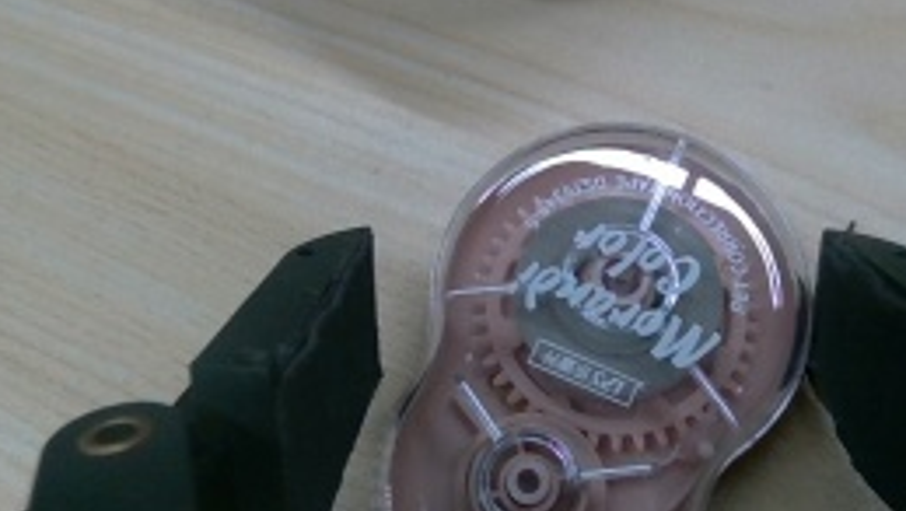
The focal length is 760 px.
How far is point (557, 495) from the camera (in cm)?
9.3
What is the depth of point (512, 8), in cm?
14.0
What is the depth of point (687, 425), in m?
0.098
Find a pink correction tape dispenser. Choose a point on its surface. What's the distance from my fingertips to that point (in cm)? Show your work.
Where the fingertips would meet: at (587, 274), depth ≈ 11.2 cm
Pink correction tape dispenser: at (617, 295), depth ≈ 10.4 cm
Forward = object depth - fingertip depth = 10.4 - 11.2 = -0.8 cm
Right of the fingertips ≈ 0.3 cm
Down from the fingertips ≈ 0.2 cm
Total distance = √(forward² + right² + down²) = √((-0.8)² + 0.3² + 0.2²) = 0.9 cm
